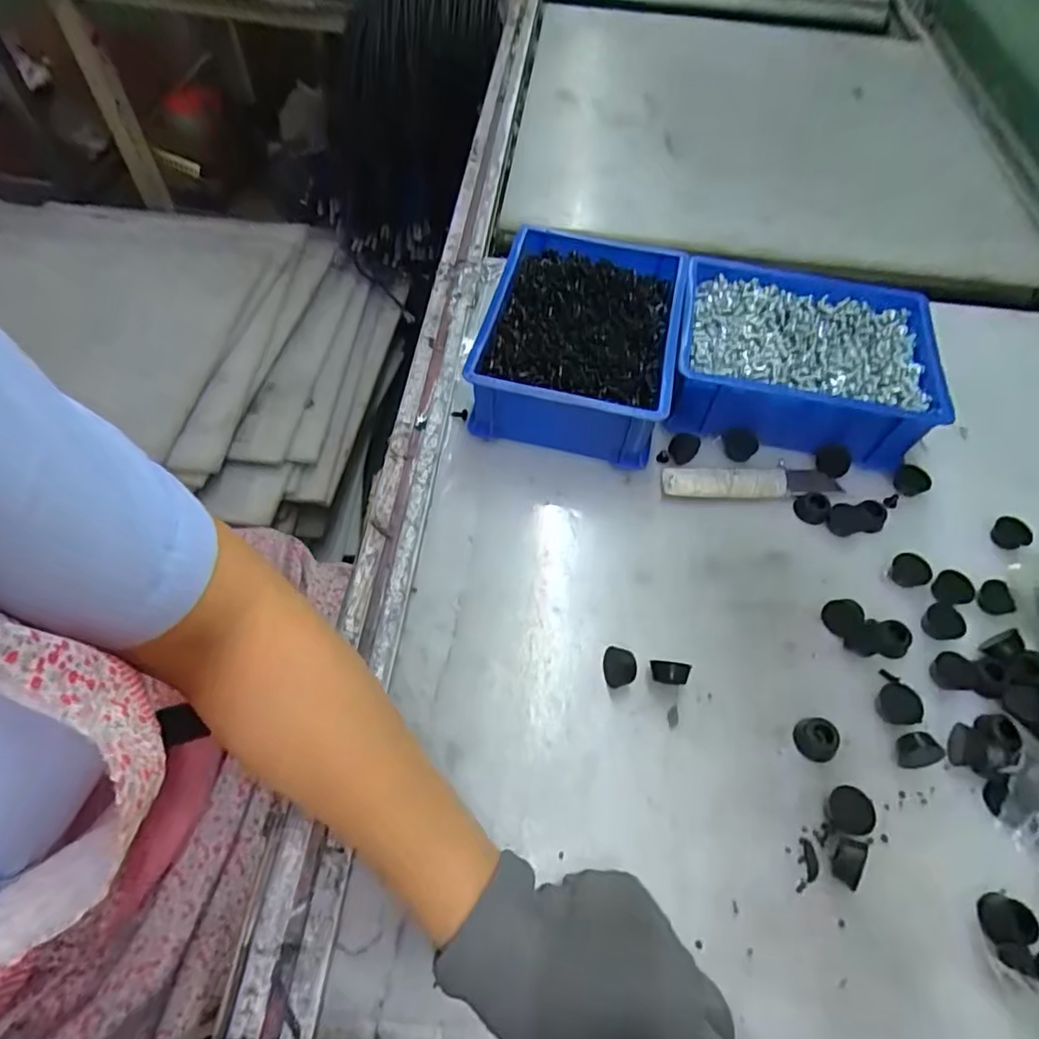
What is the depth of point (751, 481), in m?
0.46
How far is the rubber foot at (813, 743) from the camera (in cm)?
36.2
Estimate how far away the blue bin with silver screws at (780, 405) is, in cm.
49.9
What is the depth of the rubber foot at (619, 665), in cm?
37.6
